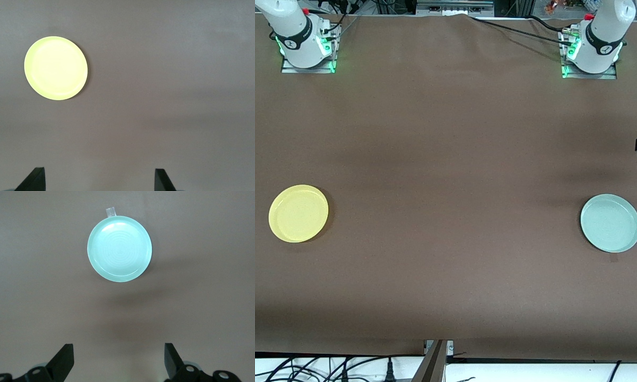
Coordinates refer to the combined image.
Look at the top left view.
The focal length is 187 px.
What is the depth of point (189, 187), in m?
0.681
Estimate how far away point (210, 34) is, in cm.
53.7
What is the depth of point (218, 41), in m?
0.543
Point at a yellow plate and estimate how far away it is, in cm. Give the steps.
Pixel: (55, 67)
Endpoints: (24, 68), (87, 68)
Size in the image = 87 − 24 = 63 px
Actual size ≈ 18.7 cm
Distance from the camera = focal length × actual size ÷ size in the image = 187 × 18.7 ÷ 63 = 55.5 cm
